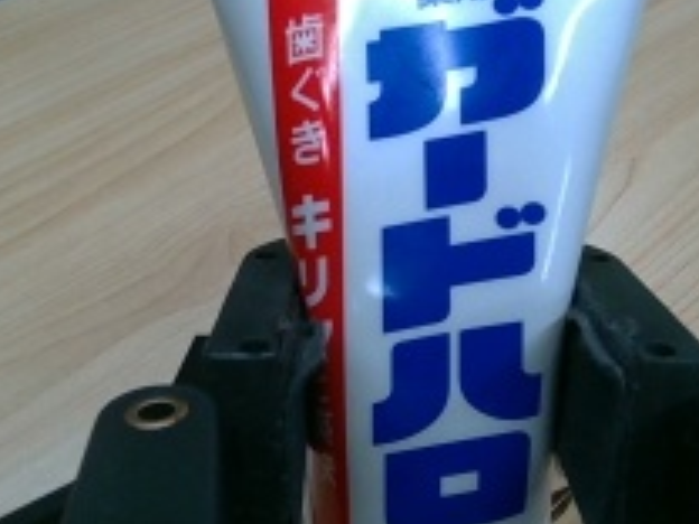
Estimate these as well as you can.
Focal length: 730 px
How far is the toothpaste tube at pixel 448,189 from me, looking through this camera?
7.9 centimetres.

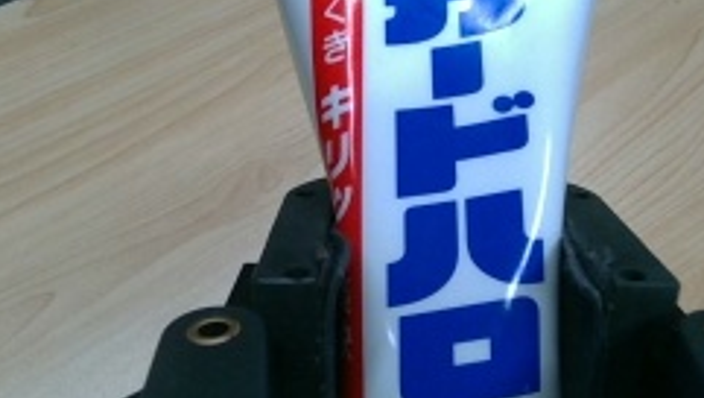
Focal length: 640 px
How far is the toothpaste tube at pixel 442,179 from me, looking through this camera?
8.3 centimetres.

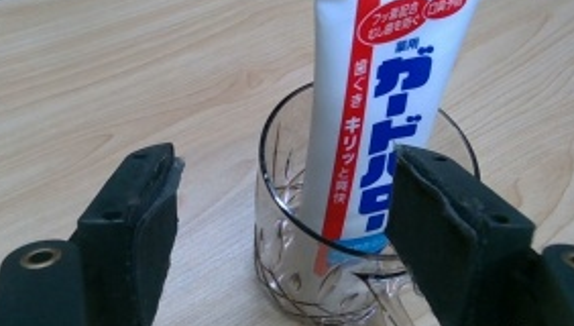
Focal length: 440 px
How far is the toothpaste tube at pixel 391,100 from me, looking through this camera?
15.2 centimetres.

